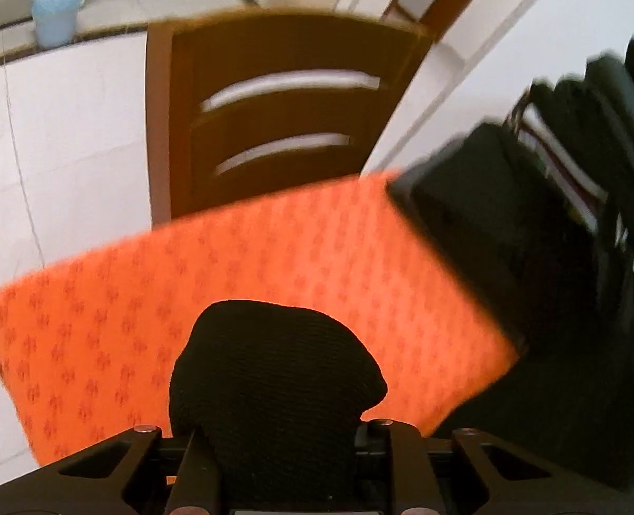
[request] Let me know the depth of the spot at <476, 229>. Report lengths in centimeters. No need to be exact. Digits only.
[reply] 39
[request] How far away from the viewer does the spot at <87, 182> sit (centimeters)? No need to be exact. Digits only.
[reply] 110
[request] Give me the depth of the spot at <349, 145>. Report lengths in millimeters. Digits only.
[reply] 622
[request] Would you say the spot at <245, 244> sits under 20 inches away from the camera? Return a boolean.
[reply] true
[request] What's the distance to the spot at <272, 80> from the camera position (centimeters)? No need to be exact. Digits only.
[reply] 45
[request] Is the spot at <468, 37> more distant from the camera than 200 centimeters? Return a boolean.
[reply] true
